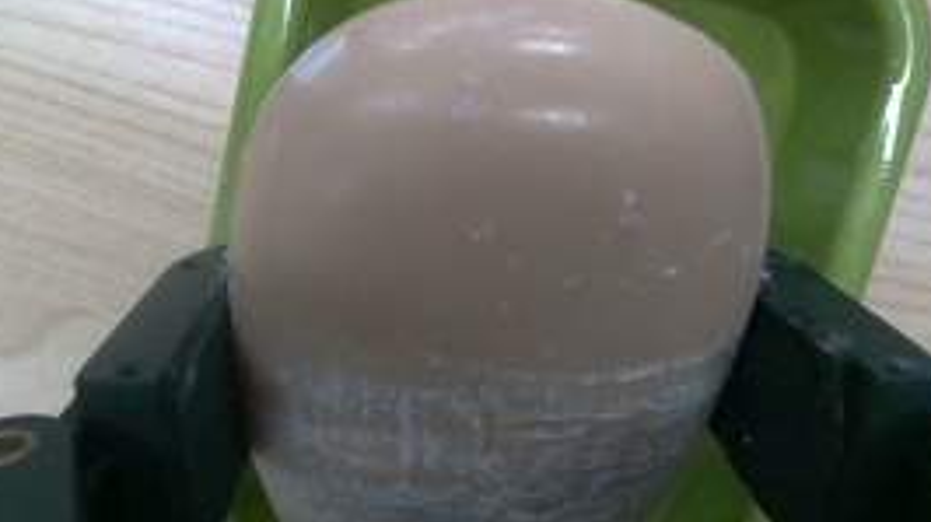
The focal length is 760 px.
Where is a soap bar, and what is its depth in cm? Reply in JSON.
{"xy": [502, 211], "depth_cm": 7.1}
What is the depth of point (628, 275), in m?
0.075
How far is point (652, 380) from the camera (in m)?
0.080
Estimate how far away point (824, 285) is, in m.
0.087
